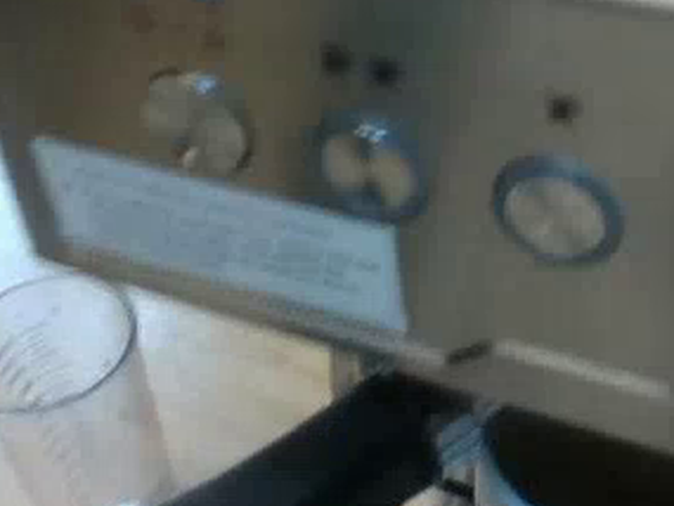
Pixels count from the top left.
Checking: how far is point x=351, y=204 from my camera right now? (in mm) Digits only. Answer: 226
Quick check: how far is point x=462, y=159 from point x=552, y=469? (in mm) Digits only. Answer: 134
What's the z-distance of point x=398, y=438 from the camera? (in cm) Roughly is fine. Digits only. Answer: 28
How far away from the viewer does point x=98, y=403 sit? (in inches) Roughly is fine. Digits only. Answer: 16
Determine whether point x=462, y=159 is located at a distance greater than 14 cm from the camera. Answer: yes
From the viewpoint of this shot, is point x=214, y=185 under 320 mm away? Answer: yes
